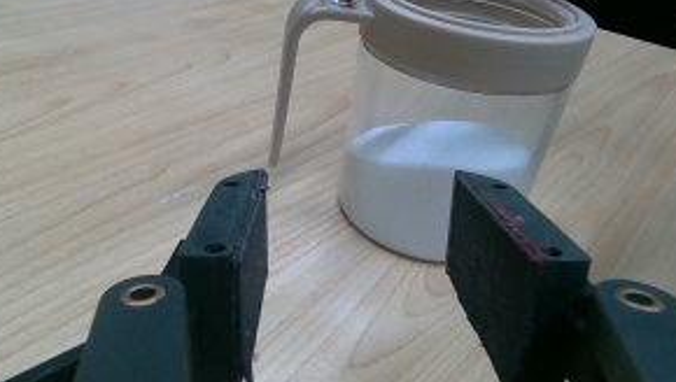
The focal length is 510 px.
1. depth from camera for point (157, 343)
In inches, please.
roughly 2.4 in
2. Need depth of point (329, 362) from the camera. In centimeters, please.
roughly 16.1 cm
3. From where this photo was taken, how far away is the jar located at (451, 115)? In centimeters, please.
roughly 16.8 cm
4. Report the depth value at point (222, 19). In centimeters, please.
roughly 41.1 cm
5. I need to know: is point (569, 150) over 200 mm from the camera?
yes
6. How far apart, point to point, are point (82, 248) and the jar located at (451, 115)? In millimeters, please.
roughly 143 mm
